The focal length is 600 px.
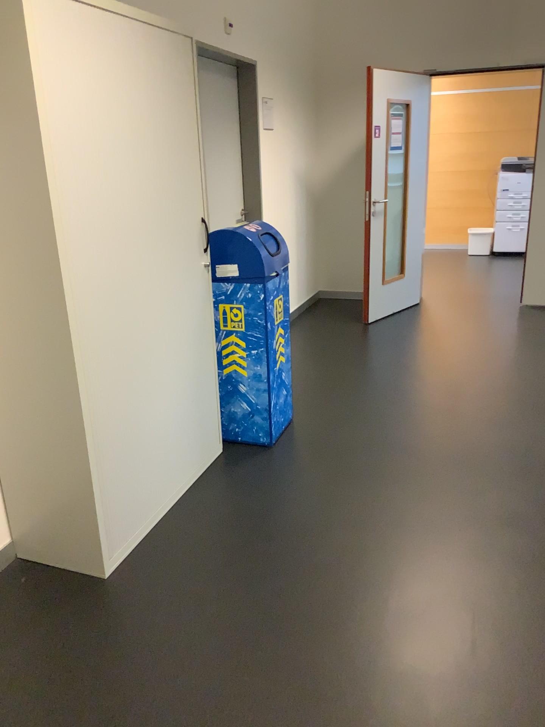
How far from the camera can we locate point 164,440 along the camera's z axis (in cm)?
247

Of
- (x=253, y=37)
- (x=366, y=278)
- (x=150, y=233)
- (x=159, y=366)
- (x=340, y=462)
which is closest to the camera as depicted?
(x=150, y=233)

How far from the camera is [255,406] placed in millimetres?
3049

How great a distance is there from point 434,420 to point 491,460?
1.60 ft

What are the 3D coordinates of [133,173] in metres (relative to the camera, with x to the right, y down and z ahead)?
(-0.48, -0.63, 2.09)

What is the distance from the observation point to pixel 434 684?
5.45 ft

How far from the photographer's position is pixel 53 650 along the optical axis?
1.82m

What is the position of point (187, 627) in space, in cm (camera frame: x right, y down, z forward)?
(-26, 85, 189)

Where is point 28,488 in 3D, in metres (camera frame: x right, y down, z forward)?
(-0.86, 0.47, 2.14)

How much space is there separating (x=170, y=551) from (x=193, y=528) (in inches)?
6.2

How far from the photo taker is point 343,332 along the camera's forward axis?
489 centimetres

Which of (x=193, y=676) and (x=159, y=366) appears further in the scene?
(x=159, y=366)

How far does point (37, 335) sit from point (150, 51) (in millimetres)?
1082

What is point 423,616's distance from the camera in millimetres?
1899

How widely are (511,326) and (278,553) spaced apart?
3.41 m

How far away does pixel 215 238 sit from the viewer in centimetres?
271

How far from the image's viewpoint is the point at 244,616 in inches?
76.2

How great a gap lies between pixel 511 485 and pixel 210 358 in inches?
57.2

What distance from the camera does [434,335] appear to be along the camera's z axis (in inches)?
187

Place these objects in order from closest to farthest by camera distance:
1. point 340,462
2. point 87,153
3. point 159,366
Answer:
point 87,153
point 159,366
point 340,462

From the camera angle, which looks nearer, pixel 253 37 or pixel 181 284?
pixel 181 284

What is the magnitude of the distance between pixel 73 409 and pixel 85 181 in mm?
714

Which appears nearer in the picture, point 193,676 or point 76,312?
point 193,676
